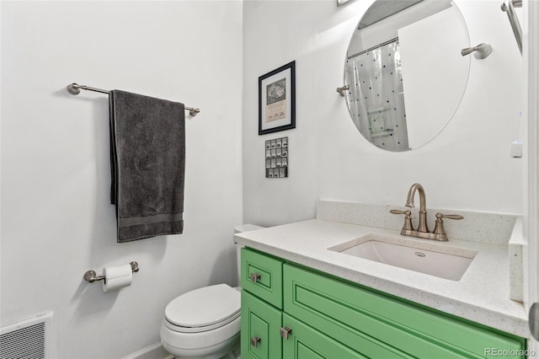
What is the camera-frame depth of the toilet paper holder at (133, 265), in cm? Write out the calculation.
Opposite edges: (82, 278), (138, 266)
Actual size across the line of sight: about 28.9 cm
Size in pixels = sqrt((138 - 82)^2 + (278 - 266)^2) = 57 px
Focal length: about 250 px
Depth = focal length * actual size / size in pixels = 250 * 28.9 / 57 = 126.8 cm
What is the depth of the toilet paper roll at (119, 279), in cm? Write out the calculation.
Opposite edges: (103, 275), (132, 275)
Actual size across the line of sight: about 14.9 cm
Size in pixels = 132 - 103 = 29 px
Depth = focal length * actual size / size in pixels = 250 * 14.9 / 29 = 128.4 cm
